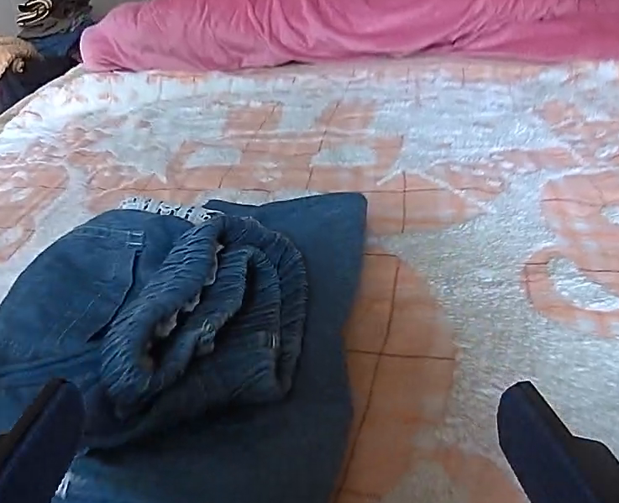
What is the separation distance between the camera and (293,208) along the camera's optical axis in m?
0.326

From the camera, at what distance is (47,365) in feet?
0.639

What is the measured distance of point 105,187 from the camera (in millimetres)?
457

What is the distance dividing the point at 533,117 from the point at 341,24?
391mm

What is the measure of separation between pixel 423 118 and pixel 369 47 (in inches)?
12.18

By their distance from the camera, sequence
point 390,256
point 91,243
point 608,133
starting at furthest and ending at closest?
point 608,133 > point 390,256 > point 91,243

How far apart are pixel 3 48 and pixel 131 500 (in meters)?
1.935

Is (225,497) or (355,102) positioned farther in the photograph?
(355,102)

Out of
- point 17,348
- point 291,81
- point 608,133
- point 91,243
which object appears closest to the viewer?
point 17,348

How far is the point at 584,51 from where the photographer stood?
613 mm

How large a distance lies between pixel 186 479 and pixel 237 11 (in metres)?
0.759

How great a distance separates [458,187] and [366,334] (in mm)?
161

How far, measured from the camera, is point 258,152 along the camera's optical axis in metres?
0.475

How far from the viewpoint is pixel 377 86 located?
0.607m

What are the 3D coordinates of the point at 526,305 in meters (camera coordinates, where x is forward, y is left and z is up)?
(0.256, -0.115, -0.029)

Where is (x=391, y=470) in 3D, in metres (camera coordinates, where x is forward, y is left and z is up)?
(0.188, -0.033, -0.086)

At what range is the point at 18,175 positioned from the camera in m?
0.525

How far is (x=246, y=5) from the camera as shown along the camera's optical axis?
760mm

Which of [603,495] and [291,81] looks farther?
[291,81]

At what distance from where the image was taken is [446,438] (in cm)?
19.6

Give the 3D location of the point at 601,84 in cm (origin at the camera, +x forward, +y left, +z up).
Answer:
(52.1, -35.1, 19.7)

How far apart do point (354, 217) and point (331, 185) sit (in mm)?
92

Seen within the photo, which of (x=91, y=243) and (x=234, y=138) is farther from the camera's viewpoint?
(x=234, y=138)
